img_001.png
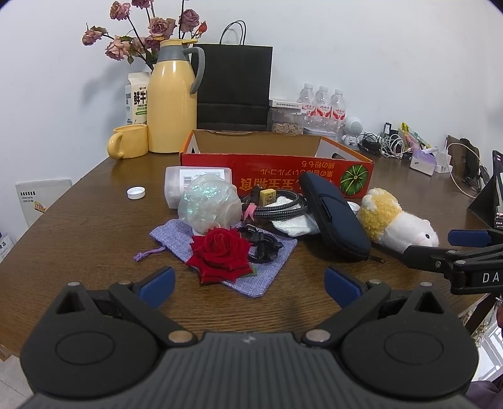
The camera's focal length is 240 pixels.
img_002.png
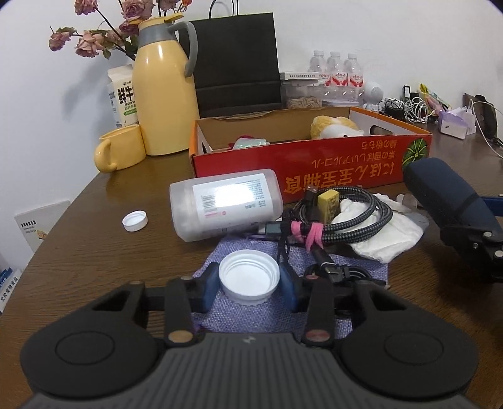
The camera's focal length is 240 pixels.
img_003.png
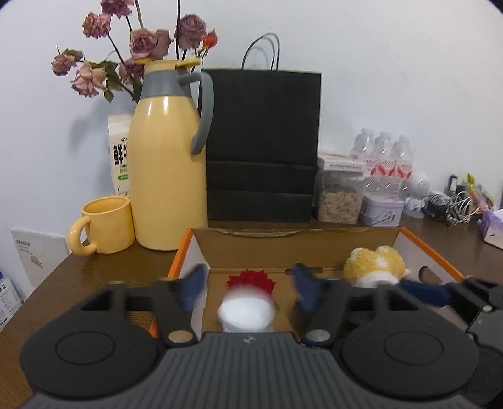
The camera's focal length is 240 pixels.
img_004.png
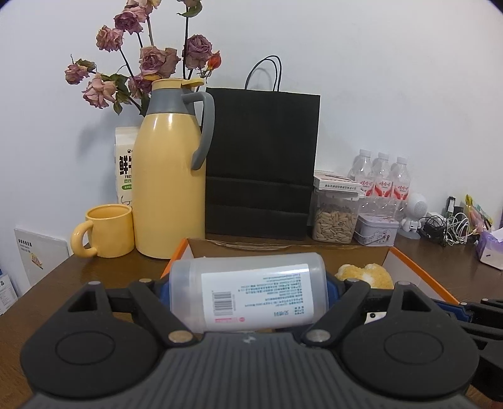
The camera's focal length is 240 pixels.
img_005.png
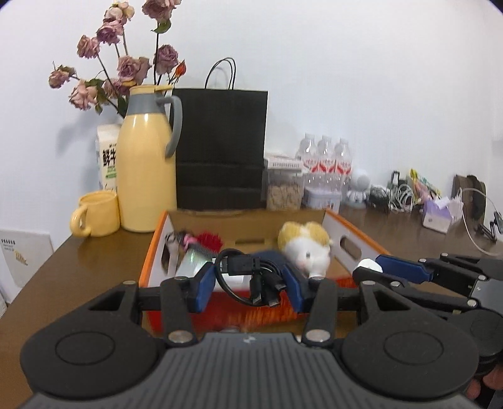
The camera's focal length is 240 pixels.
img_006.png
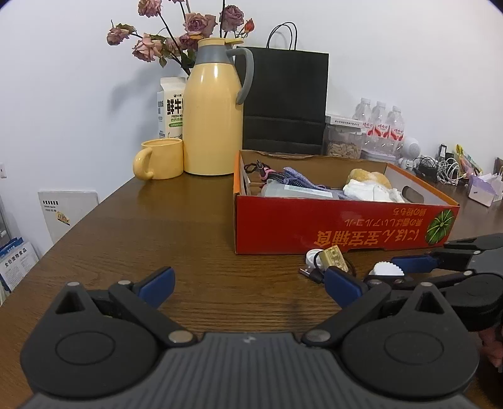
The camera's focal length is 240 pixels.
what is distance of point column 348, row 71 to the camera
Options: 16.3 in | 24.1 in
24.1 in
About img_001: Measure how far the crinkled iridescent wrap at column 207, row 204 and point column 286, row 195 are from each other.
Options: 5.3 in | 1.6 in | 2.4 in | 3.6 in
5.3 in
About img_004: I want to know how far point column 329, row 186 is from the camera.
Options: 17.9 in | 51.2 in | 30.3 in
17.9 in
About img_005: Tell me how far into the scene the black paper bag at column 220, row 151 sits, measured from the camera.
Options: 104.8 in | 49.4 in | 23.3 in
23.3 in
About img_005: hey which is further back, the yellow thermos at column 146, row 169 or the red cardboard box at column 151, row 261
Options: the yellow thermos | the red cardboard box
the yellow thermos
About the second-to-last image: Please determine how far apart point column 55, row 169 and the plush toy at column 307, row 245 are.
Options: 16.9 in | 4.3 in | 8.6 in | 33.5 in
33.5 in
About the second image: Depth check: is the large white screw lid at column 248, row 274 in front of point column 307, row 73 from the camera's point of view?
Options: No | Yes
Yes
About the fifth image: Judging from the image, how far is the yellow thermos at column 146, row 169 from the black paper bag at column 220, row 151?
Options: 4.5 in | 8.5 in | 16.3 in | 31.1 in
8.5 in
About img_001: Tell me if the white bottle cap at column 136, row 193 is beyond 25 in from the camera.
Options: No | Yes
No
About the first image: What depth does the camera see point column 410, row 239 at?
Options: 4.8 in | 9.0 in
9.0 in
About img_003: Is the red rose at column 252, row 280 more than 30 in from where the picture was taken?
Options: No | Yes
No
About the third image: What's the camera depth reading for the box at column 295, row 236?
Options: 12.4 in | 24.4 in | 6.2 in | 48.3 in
12.4 in
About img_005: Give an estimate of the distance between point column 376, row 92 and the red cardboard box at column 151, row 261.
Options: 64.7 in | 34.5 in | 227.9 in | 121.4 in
34.5 in
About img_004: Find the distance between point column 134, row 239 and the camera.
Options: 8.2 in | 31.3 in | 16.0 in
16.0 in
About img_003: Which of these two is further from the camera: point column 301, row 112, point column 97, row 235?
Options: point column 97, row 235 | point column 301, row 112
point column 301, row 112
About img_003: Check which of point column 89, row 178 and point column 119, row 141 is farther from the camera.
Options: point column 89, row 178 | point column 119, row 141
point column 89, row 178
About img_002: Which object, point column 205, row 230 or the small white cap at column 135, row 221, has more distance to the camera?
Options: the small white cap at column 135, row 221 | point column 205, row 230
the small white cap at column 135, row 221
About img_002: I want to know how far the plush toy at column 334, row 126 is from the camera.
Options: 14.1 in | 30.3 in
14.1 in
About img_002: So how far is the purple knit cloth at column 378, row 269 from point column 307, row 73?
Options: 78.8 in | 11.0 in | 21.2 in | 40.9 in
21.2 in
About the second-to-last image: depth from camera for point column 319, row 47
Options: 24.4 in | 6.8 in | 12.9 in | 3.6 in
24.4 in
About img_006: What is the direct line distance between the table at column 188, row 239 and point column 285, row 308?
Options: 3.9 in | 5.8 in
5.8 in
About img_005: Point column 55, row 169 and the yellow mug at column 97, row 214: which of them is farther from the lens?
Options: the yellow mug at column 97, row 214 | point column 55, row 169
point column 55, row 169
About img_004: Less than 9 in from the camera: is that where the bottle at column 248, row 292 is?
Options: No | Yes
Yes
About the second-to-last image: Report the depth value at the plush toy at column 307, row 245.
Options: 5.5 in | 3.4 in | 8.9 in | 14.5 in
14.5 in
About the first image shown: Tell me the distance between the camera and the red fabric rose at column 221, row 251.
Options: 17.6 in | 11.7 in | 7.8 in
7.8 in
